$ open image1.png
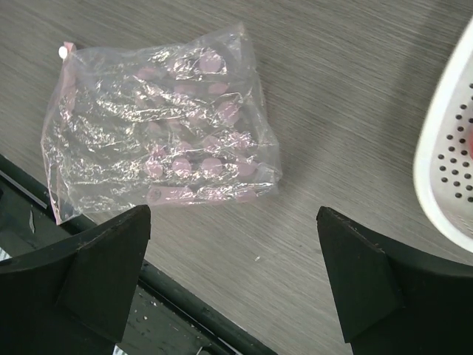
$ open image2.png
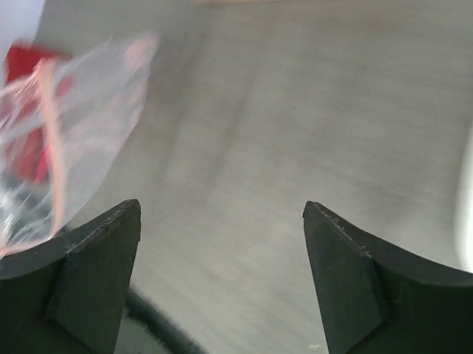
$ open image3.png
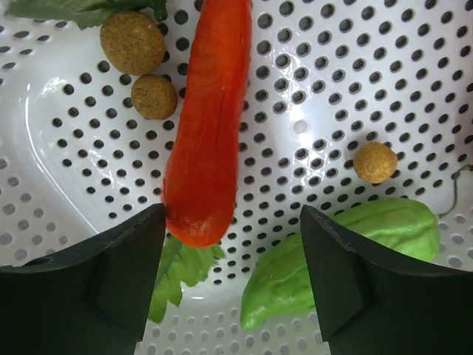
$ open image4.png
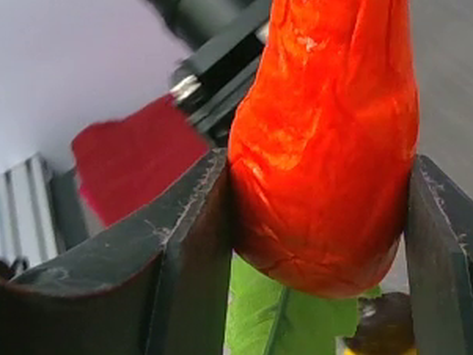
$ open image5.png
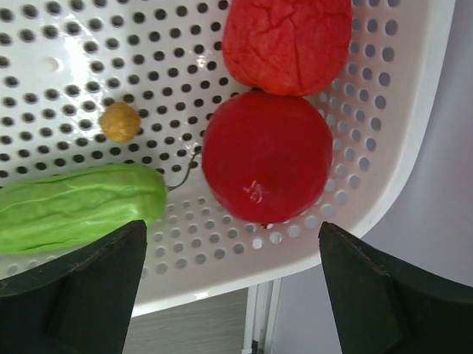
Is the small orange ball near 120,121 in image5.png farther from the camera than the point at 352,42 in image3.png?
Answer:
Yes
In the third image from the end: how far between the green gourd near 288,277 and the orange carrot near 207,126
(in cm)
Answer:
About 9.8 centimetres
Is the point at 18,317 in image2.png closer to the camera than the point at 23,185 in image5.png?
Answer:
Yes
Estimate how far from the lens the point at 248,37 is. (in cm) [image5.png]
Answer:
About 15.4 centimetres
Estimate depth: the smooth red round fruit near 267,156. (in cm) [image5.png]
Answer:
About 16.6 centimetres
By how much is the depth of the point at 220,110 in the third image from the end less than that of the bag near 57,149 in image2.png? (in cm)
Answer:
13.2 centimetres
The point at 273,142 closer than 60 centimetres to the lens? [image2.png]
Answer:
Yes
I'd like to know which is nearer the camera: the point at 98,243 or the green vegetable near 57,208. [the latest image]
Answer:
The point at 98,243
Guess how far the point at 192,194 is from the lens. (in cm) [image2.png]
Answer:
About 47.0 centimetres
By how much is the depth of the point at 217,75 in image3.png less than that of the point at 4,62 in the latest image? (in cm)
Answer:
5.5 centimetres
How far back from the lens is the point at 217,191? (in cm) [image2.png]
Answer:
About 44.9 centimetres
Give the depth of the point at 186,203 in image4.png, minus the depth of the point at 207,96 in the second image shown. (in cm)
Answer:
-34.7 centimetres
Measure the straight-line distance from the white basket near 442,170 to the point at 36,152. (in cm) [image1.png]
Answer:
About 55.1 centimetres
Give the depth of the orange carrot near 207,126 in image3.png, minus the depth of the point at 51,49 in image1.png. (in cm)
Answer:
-29.0 centimetres
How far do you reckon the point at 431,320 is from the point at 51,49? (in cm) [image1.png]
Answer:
About 52.9 centimetres
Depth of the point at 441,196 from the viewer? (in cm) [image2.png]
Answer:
About 32.2 centimetres
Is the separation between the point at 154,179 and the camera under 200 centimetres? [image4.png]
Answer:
Yes
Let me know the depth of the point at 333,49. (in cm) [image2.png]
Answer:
About 37.5 centimetres
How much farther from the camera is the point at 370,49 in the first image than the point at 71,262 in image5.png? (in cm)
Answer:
21.8 centimetres
